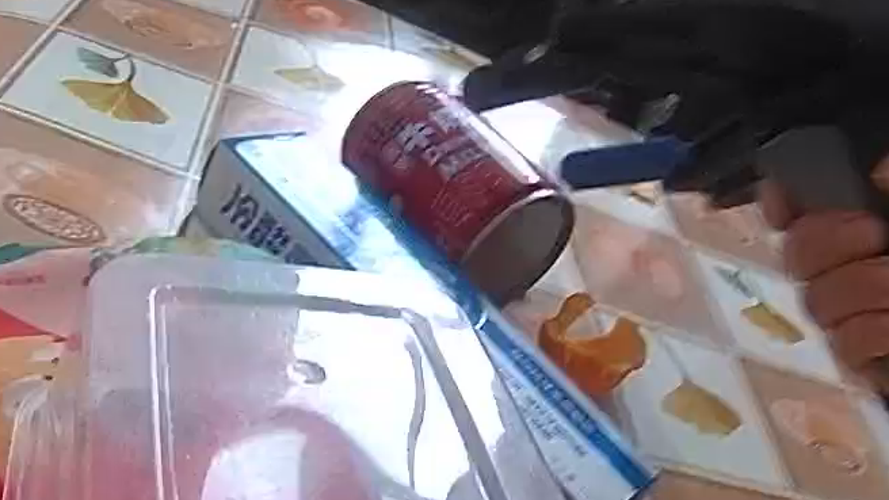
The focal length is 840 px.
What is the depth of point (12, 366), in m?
0.206
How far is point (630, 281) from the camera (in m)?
0.424
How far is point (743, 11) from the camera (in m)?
0.203
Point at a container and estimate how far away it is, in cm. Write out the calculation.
Pixel: (422, 148)
Endpoints: (367, 101), (551, 267)
Apparent size = sqrt((551 - 367)^2 + (267 - 101)^2) = 248 px
True size ≈ 10.6 cm
Distance = focal length * true size / apparent size = 840 * 10.6 / 248 = 35.9 cm
